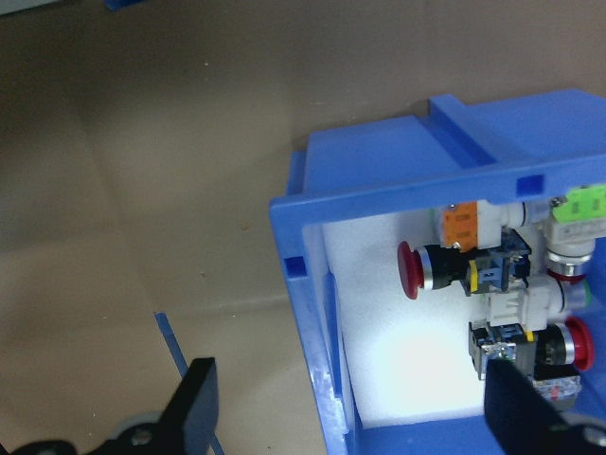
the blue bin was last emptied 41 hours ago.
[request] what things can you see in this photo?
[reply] there's a blue bin holding several push-button switch parts, a brown surface under it, a thin blue strip and the dark gripper fingers.
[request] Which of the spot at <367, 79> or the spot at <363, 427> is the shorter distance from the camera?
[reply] The spot at <367, 79>.
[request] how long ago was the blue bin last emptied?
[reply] it was last emptied 41 hours ago.
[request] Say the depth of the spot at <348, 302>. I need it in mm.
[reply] It's roughly 326 mm from the lens.
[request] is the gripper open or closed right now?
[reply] the gripper is open.
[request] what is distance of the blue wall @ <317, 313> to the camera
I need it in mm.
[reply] Approximately 193 mm.
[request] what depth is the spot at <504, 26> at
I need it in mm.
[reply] Maybe 264 mm.
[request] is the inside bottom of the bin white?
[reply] yes, the bottom of the bin looks white.
